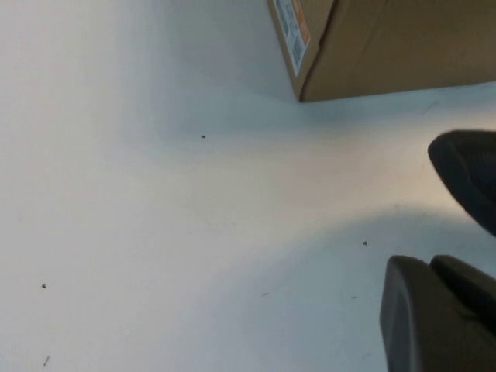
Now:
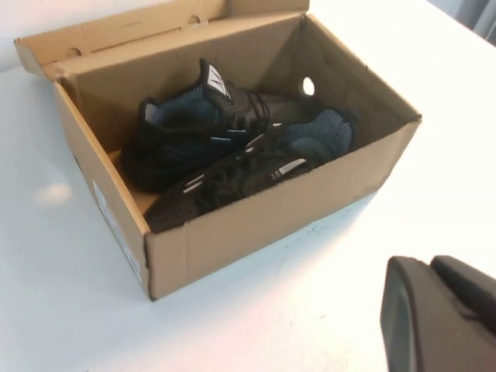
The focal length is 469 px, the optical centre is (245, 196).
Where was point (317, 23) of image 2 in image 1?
out of view
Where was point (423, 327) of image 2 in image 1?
on the gripper
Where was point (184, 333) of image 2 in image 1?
[323, 143]
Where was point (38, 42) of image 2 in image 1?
out of view
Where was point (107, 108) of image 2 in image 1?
out of view
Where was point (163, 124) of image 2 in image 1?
out of view
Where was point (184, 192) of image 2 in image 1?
out of view
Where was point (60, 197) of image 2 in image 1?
out of view
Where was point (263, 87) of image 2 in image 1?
out of view
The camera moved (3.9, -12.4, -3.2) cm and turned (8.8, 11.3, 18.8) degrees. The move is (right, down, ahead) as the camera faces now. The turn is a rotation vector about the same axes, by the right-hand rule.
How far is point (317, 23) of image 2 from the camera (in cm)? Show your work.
In image 1: out of view, so can't triangulate
Depth by eye: about 57.4 cm
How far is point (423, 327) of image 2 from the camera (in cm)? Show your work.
In image 1: it moves with the camera, so can't triangulate
Depth by eye: about 7.7 cm
